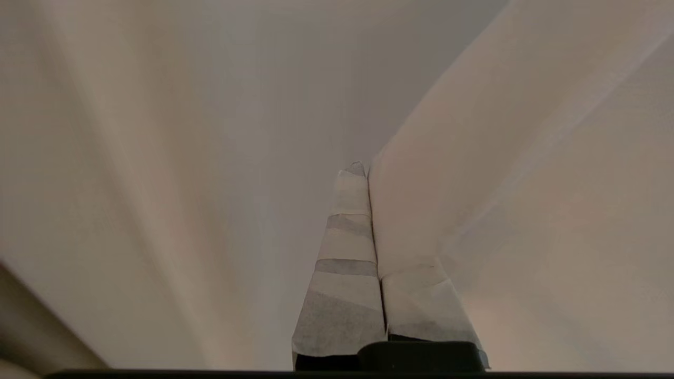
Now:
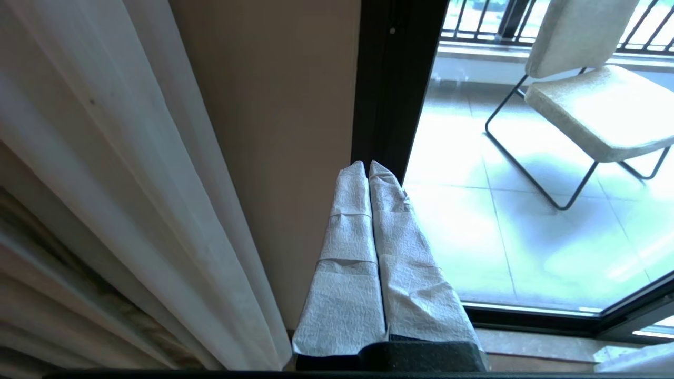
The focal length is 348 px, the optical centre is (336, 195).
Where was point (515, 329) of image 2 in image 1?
out of view
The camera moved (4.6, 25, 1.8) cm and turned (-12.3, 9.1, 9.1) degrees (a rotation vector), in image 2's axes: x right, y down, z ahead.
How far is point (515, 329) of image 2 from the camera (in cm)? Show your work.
Same point in image 1: out of view, so can't triangulate
Estimated depth: about 117.0 cm
